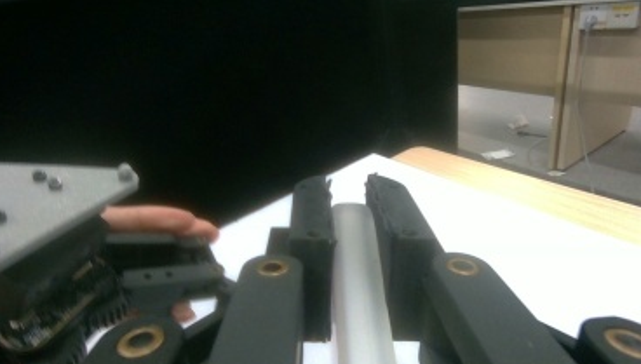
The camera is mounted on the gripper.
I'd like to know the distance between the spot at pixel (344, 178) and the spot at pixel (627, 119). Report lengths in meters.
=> 1.93 m
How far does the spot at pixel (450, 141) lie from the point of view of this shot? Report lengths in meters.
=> 1.49 m
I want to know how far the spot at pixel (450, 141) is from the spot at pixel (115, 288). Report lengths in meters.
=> 1.46 m
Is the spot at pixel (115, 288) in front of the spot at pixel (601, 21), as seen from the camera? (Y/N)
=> Y
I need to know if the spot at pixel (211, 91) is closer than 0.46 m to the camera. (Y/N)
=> N
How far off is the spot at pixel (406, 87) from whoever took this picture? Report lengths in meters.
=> 1.50 m
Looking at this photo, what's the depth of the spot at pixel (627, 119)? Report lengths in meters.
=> 1.81 m
